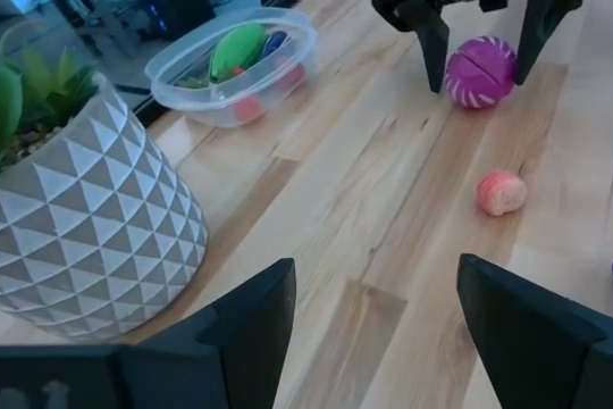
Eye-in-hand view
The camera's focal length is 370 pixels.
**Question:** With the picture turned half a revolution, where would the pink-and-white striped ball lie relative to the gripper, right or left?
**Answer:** left

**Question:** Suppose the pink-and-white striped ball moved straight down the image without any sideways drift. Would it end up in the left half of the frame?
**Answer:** no

